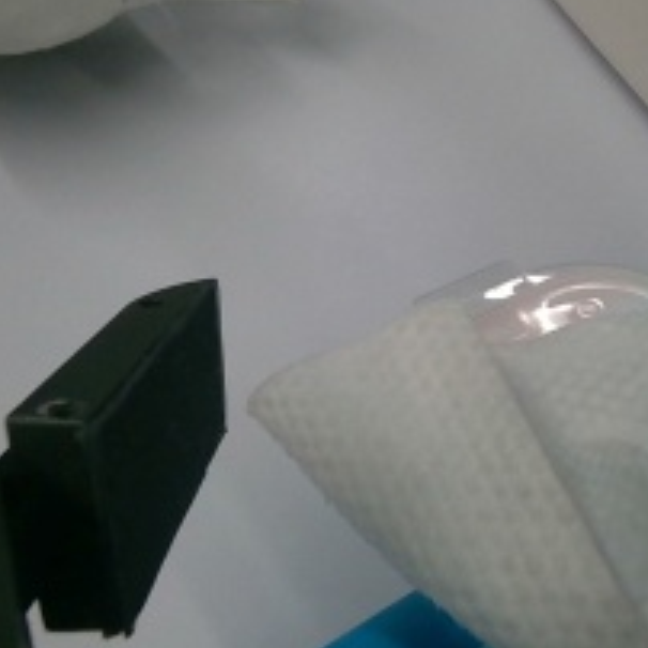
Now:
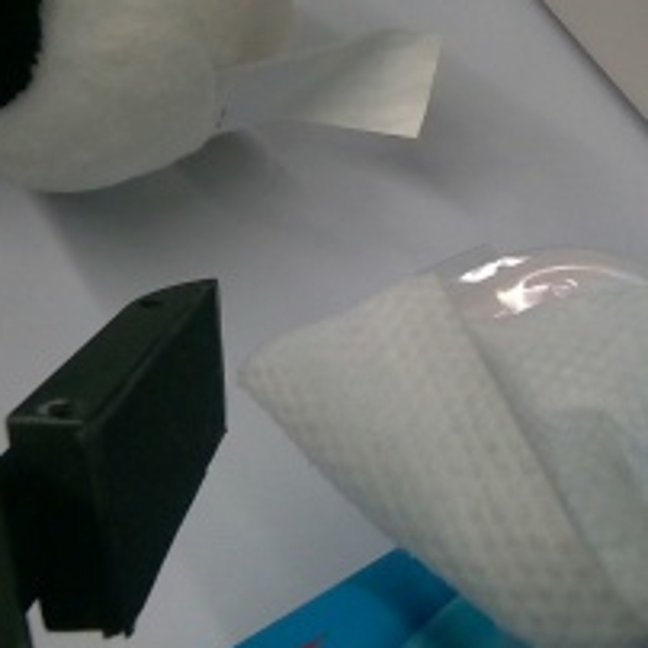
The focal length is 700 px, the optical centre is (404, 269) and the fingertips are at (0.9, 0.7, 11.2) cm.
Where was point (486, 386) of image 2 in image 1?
[516, 424]
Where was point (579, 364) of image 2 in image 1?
[607, 391]
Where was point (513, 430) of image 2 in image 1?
[548, 474]
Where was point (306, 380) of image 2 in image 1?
[322, 412]
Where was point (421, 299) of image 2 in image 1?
[445, 326]
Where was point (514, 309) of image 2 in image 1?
[538, 331]
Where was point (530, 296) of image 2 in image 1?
[555, 317]
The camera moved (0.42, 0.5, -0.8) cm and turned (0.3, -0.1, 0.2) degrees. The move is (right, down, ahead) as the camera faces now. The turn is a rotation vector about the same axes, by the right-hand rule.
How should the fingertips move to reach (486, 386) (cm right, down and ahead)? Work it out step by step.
Match in image 1: (516, 424)
Lens distortion: small
With the camera's turn undone = (516, 424) rotated by (-0.3, 0.1, -0.2) degrees = (518, 427)
Parallax in y = 427 - 386 = 41 px
Pixels from centre = 427 - 269 = 158 px
Depth = (focal length * move down - pixels from centre * move ahead) / parallax = (700 * 0.5 - 158 * (-0.8)) / 41 = (350 - (-126.4)) / 41 = 476.4 / 41 = 11.6 cm
Right of the camera = (x - centre x) * depth / focal length = (486 - 404) * 11.6 / 700 = 1.4 cm
Down from the camera = (y - centre y) * depth / focal length = (386 - 269) * 11.6 / 700 = 1.9 cm
From the fingertips = (right, down, depth) - fingertips = (1.4, 1.9, 11.6) - (0.9, 0.7, 11.2) = (0.5, 1.2, 0.4) cm
Is that point where the fingertips would close? maybe
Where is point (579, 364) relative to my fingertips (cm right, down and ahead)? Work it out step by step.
Match in image 1: (607, 391)
Lens distortion: small
With the camera's turn undone = (607, 391) rotated by (-0.3, 0.1, -0.2) degrees = (609, 394)
Parallax in x = 609 - 579 = 30 px
Pixels from centre = 609 - 404 = 205 px
Depth = (focal length * move right - pixels from centre * move ahead) / parallax = (700 * 0.42 - 205 * (-0.8)) / 30 = (294 - (-164)) / 30 = 458 / 30 = 15.3 cm
Right of the camera = (x - centre x) * depth / focal length = (579 - 404) * 15.3 / 700 = 3.8 cm
Down from the camera = (y - centre y) * depth / focal length = (364 - 269) * 15.3 / 700 = 2.1 cm
From the fingertips = (right, down, depth) - fingertips = (3.8, 2.1, 15.3) - (0.9, 0.7, 11.2) = (2.9, 1.4, 4.1) cm
Is that point where the fingertips would close? no
